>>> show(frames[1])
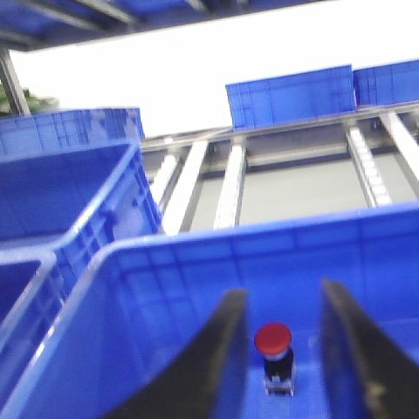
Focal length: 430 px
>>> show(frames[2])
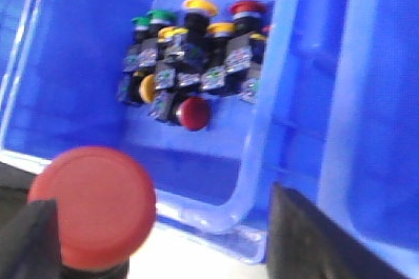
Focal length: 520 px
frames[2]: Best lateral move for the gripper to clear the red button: right.
